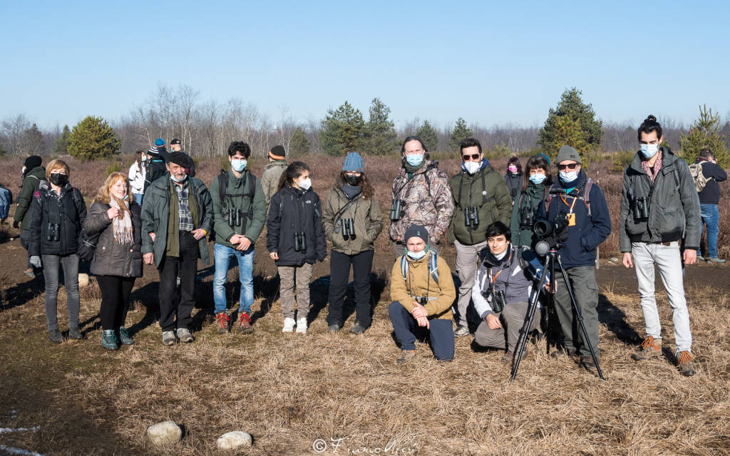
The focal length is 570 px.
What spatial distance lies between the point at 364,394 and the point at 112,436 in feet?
5.89

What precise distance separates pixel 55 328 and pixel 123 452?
2.72 m

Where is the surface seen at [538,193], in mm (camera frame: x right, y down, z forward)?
(1768, -352, 5809)

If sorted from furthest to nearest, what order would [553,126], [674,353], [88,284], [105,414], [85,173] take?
[553,126]
[85,173]
[88,284]
[674,353]
[105,414]

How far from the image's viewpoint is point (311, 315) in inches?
276

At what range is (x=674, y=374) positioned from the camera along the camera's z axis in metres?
4.55

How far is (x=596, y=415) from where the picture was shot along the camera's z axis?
3922mm

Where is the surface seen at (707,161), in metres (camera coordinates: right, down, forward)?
(5.83, -1.13, 9.70)

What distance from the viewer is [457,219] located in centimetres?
586

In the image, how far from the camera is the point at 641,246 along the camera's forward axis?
190 inches

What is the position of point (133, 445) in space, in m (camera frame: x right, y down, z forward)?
(-1.50, 1.41, 3.70)

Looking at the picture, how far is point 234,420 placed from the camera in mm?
4020

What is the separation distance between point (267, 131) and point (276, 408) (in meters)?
74.8

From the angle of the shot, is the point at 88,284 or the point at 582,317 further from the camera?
the point at 88,284

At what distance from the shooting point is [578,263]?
482 cm

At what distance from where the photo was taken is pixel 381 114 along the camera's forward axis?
36.0m

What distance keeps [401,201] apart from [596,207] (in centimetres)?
189

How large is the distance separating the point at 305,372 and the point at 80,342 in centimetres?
252

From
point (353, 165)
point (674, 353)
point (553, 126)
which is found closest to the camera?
point (674, 353)

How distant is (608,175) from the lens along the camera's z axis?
22.3m

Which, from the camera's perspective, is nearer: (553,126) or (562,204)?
(562,204)

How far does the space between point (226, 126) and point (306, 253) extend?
68.8 metres
